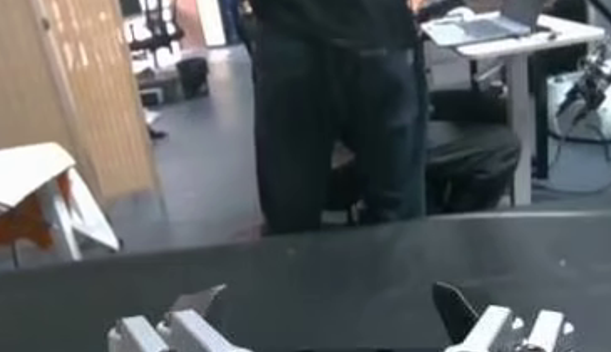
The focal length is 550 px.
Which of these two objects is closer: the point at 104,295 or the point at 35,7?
the point at 104,295

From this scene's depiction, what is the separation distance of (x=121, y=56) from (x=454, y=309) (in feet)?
8.686

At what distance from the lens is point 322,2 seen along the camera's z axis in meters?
1.048

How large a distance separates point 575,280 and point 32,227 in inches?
49.77

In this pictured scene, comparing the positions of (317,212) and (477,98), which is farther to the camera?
(477,98)

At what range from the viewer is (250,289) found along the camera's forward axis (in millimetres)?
589

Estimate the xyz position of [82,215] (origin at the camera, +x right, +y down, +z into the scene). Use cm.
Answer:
(-55.7, 9.8, 137.6)

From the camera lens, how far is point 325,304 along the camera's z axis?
21.45 inches

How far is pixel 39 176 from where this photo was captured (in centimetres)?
120.1

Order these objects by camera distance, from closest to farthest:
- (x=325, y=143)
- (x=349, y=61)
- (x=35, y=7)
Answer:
(x=349, y=61) → (x=325, y=143) → (x=35, y=7)

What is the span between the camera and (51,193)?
1301mm

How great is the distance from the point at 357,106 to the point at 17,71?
65.78 inches

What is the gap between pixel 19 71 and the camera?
2190 millimetres

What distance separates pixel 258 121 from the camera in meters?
1.210

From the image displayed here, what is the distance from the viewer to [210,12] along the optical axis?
7.149 metres

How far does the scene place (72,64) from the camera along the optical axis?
244.3cm

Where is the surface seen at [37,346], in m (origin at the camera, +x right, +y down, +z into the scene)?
(-0.274, 0.174, 0.563)

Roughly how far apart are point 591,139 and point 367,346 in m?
2.578

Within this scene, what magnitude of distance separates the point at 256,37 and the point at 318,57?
0.486 ft

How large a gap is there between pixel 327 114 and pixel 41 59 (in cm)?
151.3

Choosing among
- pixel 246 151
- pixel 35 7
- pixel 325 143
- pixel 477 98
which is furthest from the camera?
pixel 246 151

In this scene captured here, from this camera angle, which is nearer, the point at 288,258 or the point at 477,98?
the point at 288,258

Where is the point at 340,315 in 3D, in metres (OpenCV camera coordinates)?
(0.033, 0.131, 0.522)
